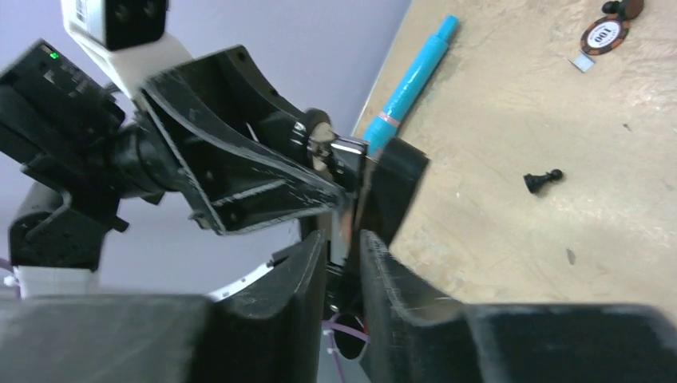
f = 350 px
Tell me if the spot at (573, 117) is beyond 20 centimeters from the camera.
yes
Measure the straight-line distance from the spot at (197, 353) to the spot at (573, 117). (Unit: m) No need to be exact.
~0.40 meters
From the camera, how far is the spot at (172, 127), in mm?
Somewhere near 187 millimeters.
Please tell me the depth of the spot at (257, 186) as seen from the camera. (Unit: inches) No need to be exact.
That's 8 inches.
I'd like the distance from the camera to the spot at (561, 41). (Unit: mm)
371 millimeters.
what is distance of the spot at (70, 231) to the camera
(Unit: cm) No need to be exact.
Estimated at 26 centimeters.
